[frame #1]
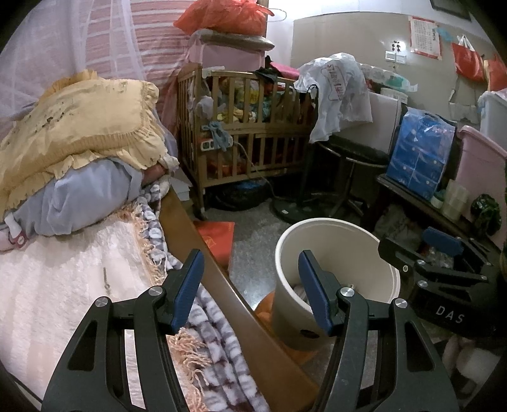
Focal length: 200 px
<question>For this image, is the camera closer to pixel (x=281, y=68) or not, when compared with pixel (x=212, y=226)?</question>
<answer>nope</answer>
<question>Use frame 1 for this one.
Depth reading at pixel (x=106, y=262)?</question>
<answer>I'd estimate 27.8 cm.</answer>
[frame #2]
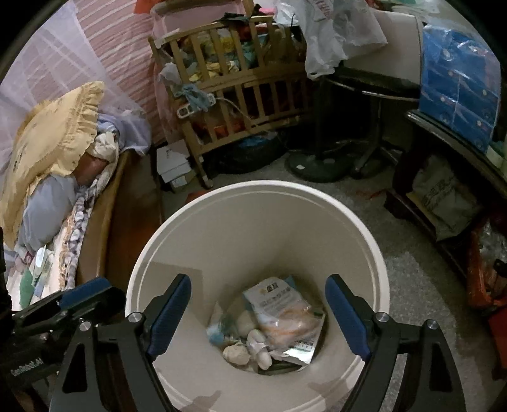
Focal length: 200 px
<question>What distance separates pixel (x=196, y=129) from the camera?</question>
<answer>Roughly 83.6 cm.</answer>
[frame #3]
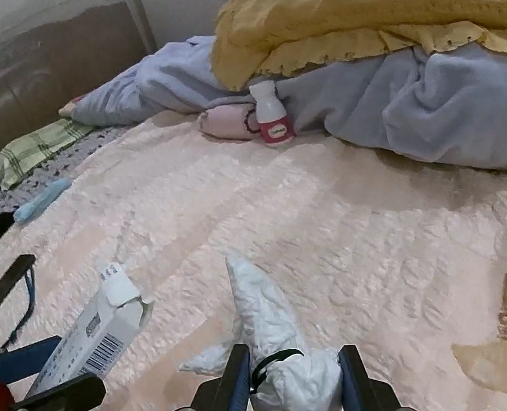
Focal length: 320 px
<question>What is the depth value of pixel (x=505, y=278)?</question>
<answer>About 19.0 cm.</answer>
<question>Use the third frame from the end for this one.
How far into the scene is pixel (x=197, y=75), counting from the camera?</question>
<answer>Pixel (x=197, y=75) sits about 74.0 cm away.</answer>
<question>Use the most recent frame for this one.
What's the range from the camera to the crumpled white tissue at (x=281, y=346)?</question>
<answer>Its depth is about 10.6 cm.</answer>
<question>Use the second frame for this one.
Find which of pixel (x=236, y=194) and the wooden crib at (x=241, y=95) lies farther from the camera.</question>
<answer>Farther: the wooden crib at (x=241, y=95)</answer>
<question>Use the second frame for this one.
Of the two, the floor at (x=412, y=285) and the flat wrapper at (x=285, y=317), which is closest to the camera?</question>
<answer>It's the flat wrapper.</answer>
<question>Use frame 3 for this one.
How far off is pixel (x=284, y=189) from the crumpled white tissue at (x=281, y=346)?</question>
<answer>Around 30.4 cm, point to point.</answer>
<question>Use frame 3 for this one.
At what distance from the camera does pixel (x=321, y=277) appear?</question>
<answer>Its depth is about 27.1 cm.</answer>
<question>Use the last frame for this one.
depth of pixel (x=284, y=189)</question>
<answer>It's 40.0 cm away.</answer>
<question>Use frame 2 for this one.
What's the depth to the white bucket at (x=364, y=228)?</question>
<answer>Looks like 17.3 cm.</answer>
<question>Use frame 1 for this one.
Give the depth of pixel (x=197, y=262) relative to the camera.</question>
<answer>Depth: 10.6 cm.</answer>
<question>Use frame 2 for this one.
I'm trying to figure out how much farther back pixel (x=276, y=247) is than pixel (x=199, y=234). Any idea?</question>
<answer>Around 5.8 cm deeper.</answer>
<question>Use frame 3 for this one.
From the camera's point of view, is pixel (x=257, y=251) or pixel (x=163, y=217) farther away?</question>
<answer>My answer is pixel (x=163, y=217).</answer>
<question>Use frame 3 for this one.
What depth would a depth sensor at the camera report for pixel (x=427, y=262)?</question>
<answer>I'd estimate 23.8 cm.</answer>
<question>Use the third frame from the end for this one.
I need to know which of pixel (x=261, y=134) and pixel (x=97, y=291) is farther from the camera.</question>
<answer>Looks like pixel (x=261, y=134).</answer>
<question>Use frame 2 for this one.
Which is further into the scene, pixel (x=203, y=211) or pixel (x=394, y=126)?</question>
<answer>Farther: pixel (x=394, y=126)</answer>
